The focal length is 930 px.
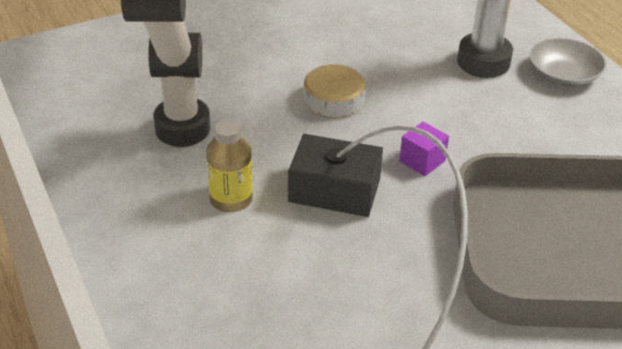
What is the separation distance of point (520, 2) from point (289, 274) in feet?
2.273

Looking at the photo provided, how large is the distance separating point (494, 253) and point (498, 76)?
13.91 inches

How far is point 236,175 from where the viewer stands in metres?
1.093

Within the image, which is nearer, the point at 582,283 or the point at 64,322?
the point at 64,322

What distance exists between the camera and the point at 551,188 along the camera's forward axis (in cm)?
117.0

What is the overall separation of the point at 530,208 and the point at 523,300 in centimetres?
18.9

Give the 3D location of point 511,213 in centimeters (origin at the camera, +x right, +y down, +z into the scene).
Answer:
(24.2, 4.7, 113.5)

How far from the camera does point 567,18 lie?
271.7cm

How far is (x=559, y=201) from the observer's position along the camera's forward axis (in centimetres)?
115.2

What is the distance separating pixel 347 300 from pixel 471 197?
0.228 m

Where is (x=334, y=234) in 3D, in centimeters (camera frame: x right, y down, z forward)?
(2.7, 7.1, 110.7)

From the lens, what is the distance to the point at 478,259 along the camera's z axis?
1078 millimetres

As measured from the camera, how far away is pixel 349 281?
105.3 centimetres

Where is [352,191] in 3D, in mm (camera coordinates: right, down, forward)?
(49, 20, 1106)

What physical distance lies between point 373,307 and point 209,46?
0.548m

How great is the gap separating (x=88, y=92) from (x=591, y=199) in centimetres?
69.1

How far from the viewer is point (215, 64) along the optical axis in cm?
136.2

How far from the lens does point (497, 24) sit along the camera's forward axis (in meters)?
1.301

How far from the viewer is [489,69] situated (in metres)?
1.332
